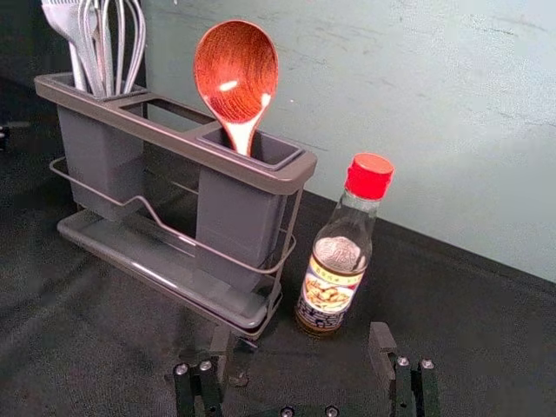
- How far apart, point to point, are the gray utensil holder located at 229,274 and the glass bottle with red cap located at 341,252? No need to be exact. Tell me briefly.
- 94 millimetres
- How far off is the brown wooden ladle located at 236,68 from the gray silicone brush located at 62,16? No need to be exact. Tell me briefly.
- approx 133 millimetres
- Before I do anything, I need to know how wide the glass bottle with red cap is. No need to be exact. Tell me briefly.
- Around 45 millimetres, I'd say.
